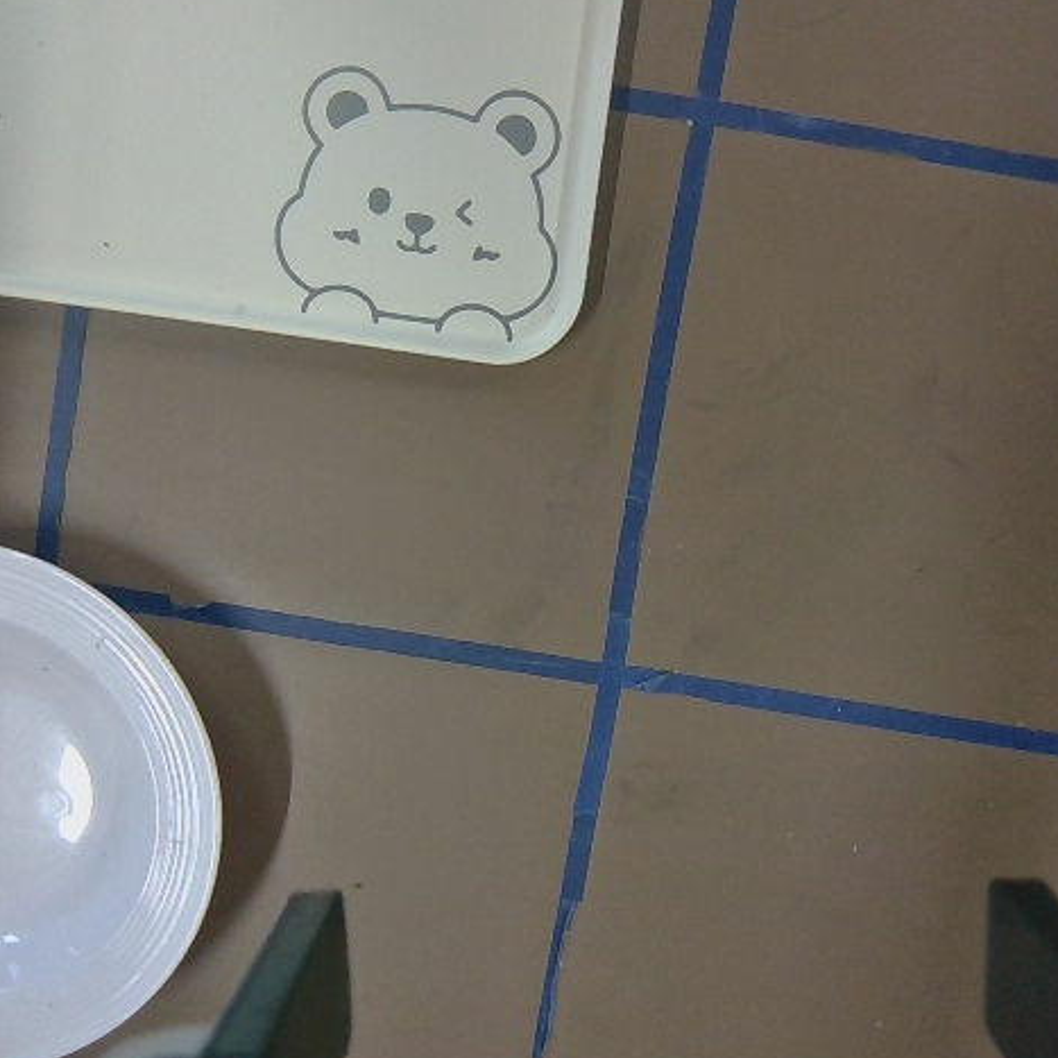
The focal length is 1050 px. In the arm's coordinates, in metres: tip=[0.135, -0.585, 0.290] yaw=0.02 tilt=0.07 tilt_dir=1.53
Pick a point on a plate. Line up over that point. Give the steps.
Plate: at (37, 789)
Spot straight below the gripper: (611, 648)
Offset right in the picture ≈ -0.245 m
Offset up in the picture ≈ -0.055 m
Picture right, in the arm's axes = (cos(yaw), sin(yaw)) = (cos(0.02), sin(0.02)) = (1.000, 0.020)
Picture up, in the arm's axes = (-sin(yaw), cos(yaw)) = (-0.020, 1.000)
Move = offset right × picture right + offset up × picture up = -0.245 × (1.000, 0.020) + (-0.055) × (-0.020, 1.000) = (-0.244, -0.060) m
New position = tip + move = (0.135, -0.585) + (-0.244, -0.060) = (-0.109, -0.645) m
Length of the move = √((-0.244)² + (-0.060)²) = 0.251 m
Lined up before the move (within 0.02 m)? 0.251 ≥ 0.02, so no
